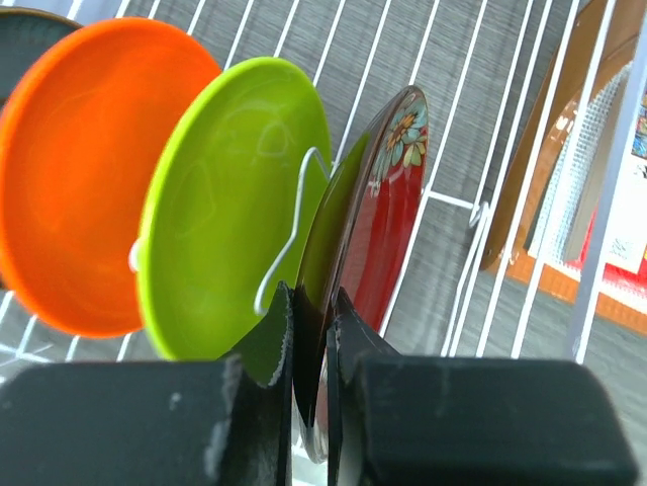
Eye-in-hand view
Query: distance camera pixel 493,198
[A] 51.0 cm
[B] 26.5 cm
Result: [B]
Query: distance camera pixel 578,245
[A] 23.2 cm
[B] 44.7 cm
Result: [A]
Query: distance camera pixel 596,33
[A] 22.6 cm
[B] 42.2 cm
Result: [A]
Query: distance camera pixel 44,220
[A] 9.9 cm
[B] 14.5 cm
[C] 6.8 cm
[D] 4.7 cm
Result: [B]
Query: distance camera pixel 619,24
[A] 13.5 cm
[B] 9.1 cm
[C] 19.9 cm
[D] 6.1 cm
Result: [C]
